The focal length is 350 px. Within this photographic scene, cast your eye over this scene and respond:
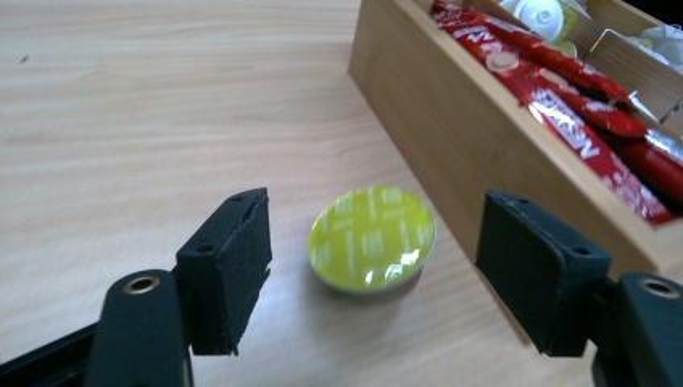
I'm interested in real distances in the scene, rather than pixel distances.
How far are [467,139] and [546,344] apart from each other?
0.118m

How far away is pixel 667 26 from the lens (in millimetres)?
262

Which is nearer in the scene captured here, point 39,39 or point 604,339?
point 604,339

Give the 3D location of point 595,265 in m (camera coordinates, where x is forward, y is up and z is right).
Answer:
(0.064, -0.013, 0.047)

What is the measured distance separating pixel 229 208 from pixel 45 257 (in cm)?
12.1

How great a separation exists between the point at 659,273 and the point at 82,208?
0.756 feet

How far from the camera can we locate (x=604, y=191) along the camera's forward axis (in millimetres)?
124

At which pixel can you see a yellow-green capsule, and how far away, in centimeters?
[371,239], 14.1 centimeters

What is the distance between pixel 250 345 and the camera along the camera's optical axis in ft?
0.468

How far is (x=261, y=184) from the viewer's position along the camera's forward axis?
19.6cm

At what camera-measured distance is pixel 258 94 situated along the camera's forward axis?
24.8cm

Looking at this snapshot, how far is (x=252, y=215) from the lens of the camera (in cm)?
8.6

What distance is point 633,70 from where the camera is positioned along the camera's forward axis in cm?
22.8

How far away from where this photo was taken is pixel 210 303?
6.9cm

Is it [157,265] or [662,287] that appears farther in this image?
[157,265]

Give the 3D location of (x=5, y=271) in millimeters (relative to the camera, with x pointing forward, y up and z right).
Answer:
(144, -32, -139)

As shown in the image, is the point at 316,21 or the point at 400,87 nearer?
the point at 400,87

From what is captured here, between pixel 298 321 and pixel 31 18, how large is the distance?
30.2 cm
